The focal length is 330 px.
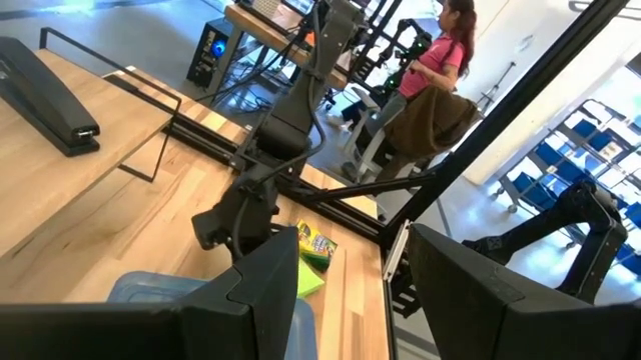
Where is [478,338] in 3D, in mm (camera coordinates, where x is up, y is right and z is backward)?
(-32, 32, -67)

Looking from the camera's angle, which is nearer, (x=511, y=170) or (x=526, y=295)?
(x=526, y=295)

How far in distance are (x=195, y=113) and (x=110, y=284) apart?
0.506 meters

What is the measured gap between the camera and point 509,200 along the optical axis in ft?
15.543

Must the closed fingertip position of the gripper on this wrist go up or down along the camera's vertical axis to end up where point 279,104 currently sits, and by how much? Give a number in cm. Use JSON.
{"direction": "up", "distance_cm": 12.8}

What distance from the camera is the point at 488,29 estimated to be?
4.011 m

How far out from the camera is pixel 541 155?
4260 millimetres

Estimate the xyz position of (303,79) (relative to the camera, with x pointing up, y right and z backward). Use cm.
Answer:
(14.7, -2.8, -46.0)

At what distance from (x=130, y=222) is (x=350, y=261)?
0.447 metres

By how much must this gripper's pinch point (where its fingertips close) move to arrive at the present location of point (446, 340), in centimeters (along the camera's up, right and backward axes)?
(-2.1, 2.1, 2.8)

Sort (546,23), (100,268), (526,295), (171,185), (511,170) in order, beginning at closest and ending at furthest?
1. (526,295)
2. (100,268)
3. (171,185)
4. (546,23)
5. (511,170)

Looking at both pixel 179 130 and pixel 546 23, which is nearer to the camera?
pixel 179 130

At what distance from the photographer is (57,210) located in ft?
1.020

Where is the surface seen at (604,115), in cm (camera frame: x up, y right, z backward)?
(80.1, 330.7, -377.8)

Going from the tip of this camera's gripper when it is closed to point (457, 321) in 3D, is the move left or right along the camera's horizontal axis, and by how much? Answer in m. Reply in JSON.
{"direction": "right", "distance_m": 0.021}

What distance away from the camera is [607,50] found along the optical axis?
11.660 ft

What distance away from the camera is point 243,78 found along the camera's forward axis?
109.62 inches

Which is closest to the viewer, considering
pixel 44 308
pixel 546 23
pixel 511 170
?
pixel 44 308

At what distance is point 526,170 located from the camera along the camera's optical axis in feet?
14.660

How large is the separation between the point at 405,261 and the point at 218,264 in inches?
20.03

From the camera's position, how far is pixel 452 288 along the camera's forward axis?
0.253 feet

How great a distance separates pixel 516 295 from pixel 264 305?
0.160 feet

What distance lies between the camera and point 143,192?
1.875ft

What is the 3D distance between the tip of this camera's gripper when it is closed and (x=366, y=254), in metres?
0.706

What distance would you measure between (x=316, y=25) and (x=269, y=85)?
2.729m

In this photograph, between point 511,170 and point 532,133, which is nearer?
point 532,133

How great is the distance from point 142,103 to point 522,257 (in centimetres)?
400.0
